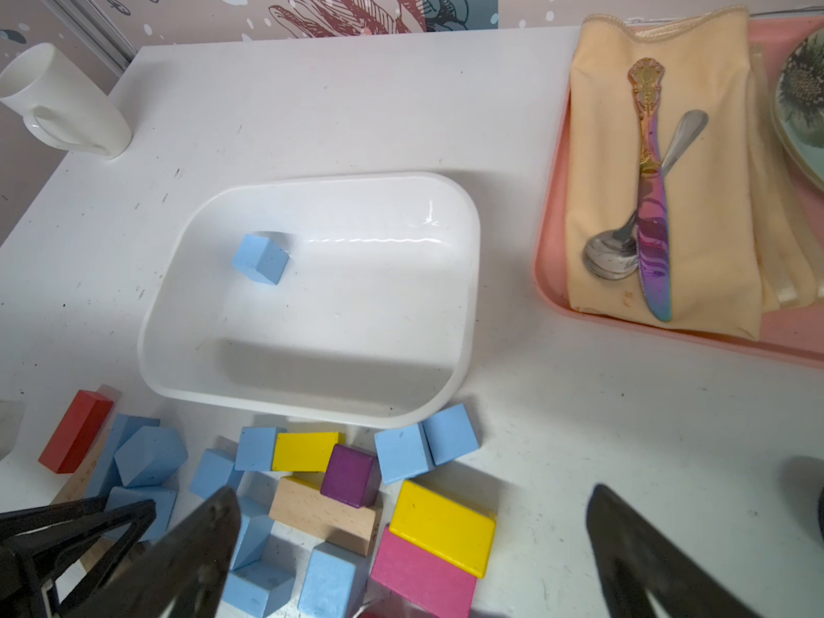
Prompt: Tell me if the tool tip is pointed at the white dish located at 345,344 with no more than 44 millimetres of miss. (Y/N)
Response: N.

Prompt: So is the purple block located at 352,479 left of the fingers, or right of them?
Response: Left.

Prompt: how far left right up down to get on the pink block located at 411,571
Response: 2 millimetres left and 135 millimetres down.

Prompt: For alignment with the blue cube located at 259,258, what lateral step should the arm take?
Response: 134 millimetres left.

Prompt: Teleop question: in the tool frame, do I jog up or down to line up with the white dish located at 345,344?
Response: Down.

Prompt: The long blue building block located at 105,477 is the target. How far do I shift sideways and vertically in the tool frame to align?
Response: 236 millimetres left and 138 millimetres down.

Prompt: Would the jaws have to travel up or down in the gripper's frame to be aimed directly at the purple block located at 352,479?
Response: Down.

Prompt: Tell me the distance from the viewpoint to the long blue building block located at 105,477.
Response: 263 millimetres.

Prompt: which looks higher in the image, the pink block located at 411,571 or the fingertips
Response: The fingertips.

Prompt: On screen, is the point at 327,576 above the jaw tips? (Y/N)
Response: N.

